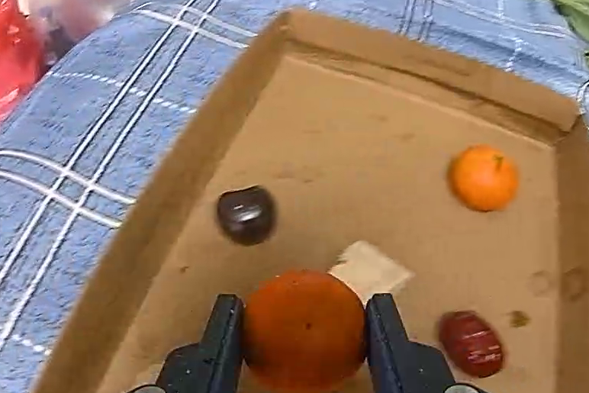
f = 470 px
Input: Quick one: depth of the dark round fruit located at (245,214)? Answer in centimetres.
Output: 20.1
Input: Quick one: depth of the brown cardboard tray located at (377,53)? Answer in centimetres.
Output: 28.4
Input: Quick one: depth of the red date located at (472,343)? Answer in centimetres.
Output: 17.7
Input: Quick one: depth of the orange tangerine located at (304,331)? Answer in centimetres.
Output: 10.7
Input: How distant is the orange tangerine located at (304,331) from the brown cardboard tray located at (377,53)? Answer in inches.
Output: 8.5
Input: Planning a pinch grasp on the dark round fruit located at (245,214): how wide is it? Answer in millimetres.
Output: 27
